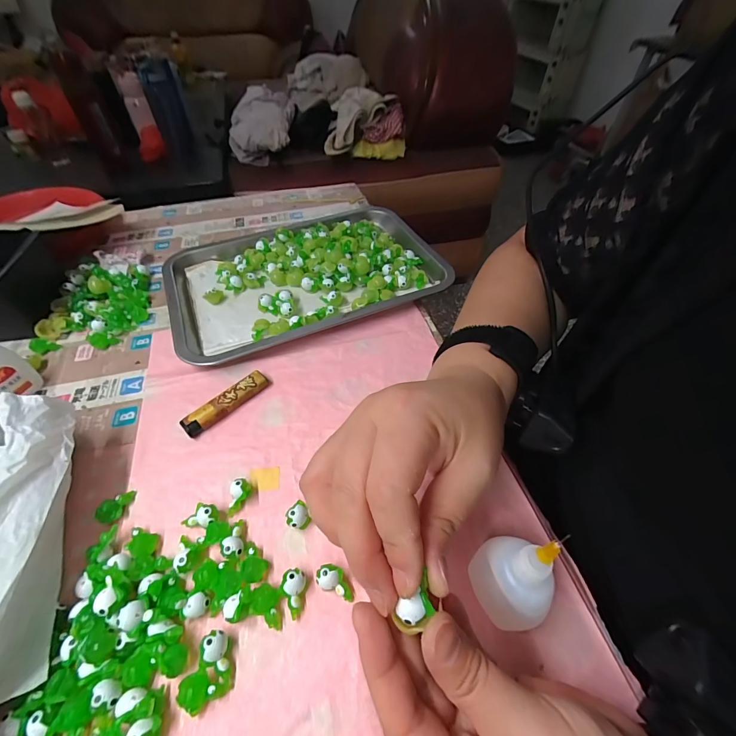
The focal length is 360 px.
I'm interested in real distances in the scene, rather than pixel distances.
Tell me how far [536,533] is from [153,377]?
1.167 feet

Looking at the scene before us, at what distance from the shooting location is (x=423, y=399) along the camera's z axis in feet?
0.554

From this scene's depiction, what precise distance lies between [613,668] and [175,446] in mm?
334

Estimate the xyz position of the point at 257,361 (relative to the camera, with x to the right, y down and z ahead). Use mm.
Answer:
(-110, -7, 357)

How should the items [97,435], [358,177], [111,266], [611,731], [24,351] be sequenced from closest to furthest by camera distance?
1. [611,731]
2. [97,435]
3. [24,351]
4. [111,266]
5. [358,177]

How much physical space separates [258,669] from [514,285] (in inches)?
12.81

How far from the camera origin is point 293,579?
225 millimetres

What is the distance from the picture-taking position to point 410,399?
0.168 meters

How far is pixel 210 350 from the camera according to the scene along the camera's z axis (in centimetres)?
36.9

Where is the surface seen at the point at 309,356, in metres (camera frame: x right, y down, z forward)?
(-0.059, -0.012, 0.363)

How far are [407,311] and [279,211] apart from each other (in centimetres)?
28.5

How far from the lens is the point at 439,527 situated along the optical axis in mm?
163

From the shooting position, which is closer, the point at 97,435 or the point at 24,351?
the point at 97,435

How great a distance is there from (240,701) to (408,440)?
0.593 ft

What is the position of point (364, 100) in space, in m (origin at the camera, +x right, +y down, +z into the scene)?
(-0.010, -0.684, 0.919)

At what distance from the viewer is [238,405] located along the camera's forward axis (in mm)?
324

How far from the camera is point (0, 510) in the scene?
21.4 cm

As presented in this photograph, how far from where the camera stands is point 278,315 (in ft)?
1.314

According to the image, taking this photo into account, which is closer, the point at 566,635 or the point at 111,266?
the point at 566,635

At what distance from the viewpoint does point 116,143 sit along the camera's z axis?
2.959 feet

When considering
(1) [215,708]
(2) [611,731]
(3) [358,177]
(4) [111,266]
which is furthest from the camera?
(3) [358,177]

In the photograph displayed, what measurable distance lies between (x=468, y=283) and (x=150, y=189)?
114.4 cm

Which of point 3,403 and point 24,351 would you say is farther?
point 24,351
